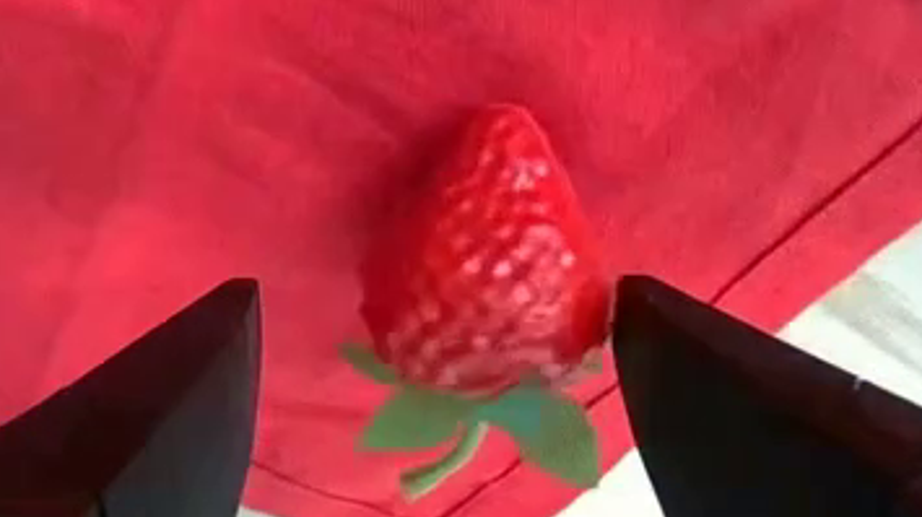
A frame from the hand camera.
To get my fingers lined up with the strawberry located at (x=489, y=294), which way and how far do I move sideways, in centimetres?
Probably 0.4 cm right.
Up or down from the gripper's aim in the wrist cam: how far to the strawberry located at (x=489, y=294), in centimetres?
Just 0.6 cm up.
